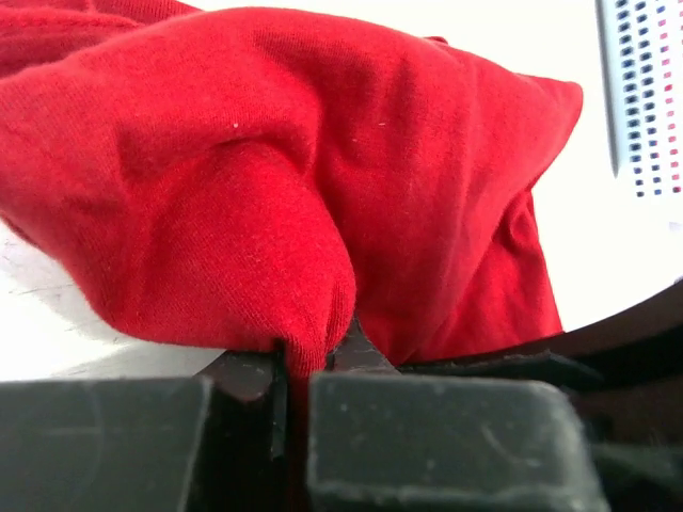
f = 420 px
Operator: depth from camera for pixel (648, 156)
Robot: 0.362 metres.
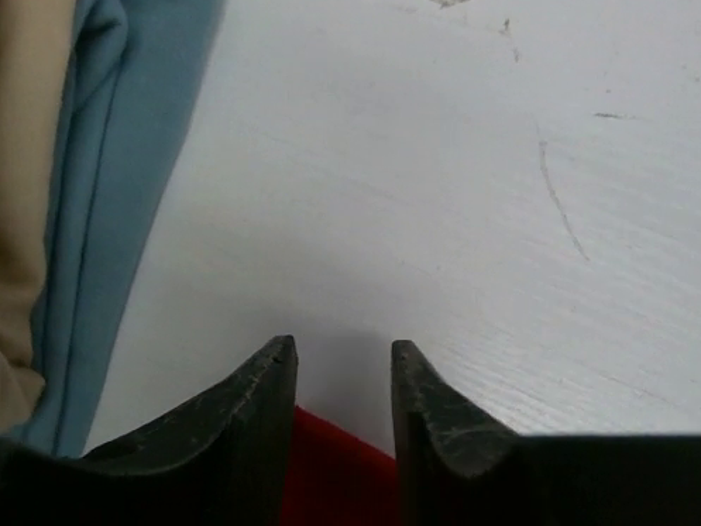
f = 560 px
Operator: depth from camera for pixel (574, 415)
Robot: 0.159 metres.
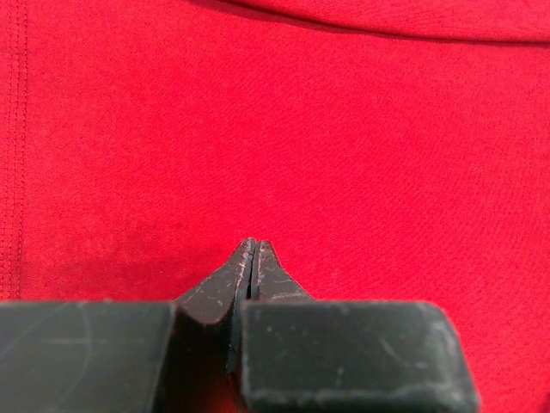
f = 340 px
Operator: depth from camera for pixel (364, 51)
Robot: 0.208 metres.
